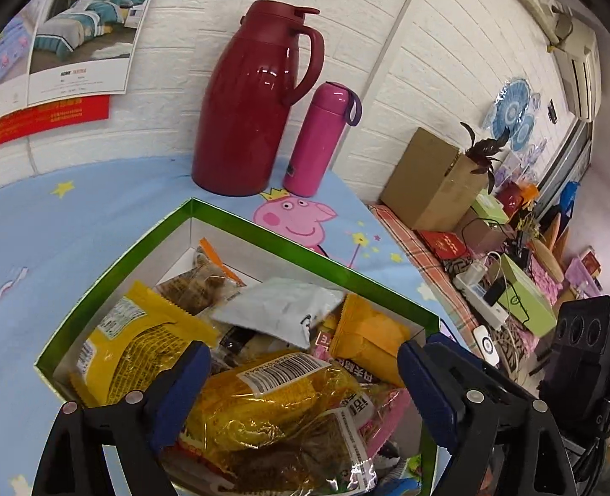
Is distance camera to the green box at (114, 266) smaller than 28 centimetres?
Yes
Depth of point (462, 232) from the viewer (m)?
0.737 metres
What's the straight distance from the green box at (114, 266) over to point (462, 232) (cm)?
88.2 centimetres
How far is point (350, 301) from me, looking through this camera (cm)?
23.4 centimetres
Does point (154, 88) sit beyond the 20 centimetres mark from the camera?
Yes
